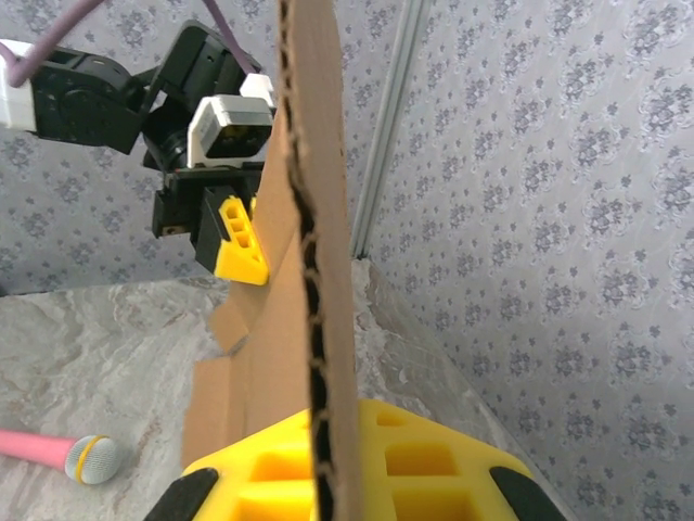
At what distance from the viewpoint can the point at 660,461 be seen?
0.481 meters

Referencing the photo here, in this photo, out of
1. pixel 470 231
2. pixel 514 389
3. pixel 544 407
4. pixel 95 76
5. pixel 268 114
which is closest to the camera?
pixel 268 114

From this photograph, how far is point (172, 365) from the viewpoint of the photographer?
64.9cm

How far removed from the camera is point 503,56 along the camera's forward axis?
0.629m

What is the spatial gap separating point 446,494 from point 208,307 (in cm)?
76.1

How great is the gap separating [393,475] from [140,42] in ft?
2.410

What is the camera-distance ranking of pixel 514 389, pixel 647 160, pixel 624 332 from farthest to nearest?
pixel 514 389, pixel 624 332, pixel 647 160

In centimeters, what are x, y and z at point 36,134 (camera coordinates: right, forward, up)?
(-24.2, 32.5, 9.8)

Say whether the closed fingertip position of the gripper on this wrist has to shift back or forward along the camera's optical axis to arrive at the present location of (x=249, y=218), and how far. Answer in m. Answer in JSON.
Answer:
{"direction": "forward", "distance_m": 0.229}

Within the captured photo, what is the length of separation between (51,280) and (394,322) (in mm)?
652

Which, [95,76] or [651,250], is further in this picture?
[651,250]

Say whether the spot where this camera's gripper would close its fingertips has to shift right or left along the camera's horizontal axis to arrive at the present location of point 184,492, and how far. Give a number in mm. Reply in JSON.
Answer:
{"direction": "left", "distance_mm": 24}

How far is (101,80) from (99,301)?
1.725 feet

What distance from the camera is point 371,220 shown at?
0.997 m

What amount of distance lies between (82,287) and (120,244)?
0.118m

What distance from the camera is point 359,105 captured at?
84.3 centimetres

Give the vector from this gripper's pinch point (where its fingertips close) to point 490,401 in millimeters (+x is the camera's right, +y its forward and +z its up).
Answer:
(239, 620, -201)

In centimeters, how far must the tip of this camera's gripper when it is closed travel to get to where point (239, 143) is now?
24.9

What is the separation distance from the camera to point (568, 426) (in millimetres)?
584

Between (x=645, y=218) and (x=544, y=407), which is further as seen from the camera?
(x=544, y=407)

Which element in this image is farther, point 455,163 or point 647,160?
point 455,163

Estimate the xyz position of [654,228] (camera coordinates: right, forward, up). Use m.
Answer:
(0.340, 0.466, 0.036)

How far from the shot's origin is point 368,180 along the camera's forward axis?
0.947 meters

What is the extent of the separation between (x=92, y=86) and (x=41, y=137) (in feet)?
0.197

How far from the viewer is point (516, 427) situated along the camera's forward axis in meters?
0.667

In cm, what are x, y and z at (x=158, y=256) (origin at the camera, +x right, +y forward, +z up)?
(-38.2, 84.9, 0.9)

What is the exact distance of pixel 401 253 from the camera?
35.89 inches
